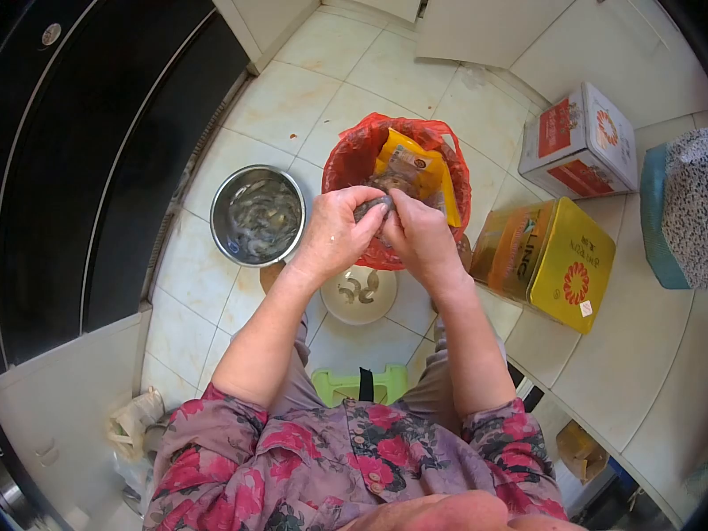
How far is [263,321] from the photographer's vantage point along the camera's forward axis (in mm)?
280

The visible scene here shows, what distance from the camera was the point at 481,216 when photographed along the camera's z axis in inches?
30.71

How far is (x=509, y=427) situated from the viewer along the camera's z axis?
0.248 m

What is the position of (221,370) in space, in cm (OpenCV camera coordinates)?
(-16.2, 12.7, 28.6)

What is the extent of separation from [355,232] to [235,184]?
0.621 meters

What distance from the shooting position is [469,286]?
11.55 inches

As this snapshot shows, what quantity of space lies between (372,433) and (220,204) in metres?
0.744

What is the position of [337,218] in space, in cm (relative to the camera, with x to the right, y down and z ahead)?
(-1.6, -4.6, 26.6)

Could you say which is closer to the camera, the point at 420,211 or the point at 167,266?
the point at 420,211

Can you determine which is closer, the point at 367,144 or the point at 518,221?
the point at 367,144

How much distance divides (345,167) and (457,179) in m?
0.218

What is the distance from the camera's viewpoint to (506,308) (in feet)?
2.655

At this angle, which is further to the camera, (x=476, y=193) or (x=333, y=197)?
(x=476, y=193)

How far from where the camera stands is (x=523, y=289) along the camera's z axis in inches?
18.51

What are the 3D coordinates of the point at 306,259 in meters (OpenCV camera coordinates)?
(-0.048, -0.006, 0.271)

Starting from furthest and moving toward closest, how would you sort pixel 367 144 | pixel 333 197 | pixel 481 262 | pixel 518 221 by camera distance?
pixel 481 262
pixel 518 221
pixel 367 144
pixel 333 197

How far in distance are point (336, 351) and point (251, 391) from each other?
518mm

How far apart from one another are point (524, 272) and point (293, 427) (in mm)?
495

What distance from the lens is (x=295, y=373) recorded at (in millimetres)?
398

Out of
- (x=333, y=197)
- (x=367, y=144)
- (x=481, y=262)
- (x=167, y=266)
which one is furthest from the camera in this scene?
(x=167, y=266)

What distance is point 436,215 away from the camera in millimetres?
279

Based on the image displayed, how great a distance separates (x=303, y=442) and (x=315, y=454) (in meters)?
0.019

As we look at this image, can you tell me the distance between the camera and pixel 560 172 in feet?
1.935
